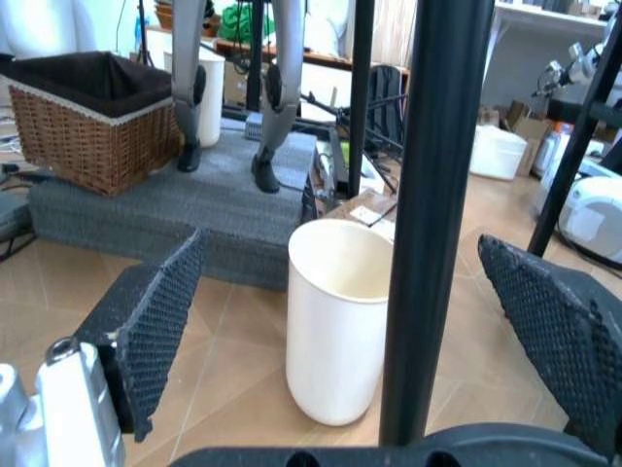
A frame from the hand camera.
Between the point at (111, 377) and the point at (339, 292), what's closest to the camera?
point at (111, 377)
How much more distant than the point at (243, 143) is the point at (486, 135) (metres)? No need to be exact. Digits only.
0.5
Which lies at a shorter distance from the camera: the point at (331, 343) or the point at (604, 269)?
point at (331, 343)
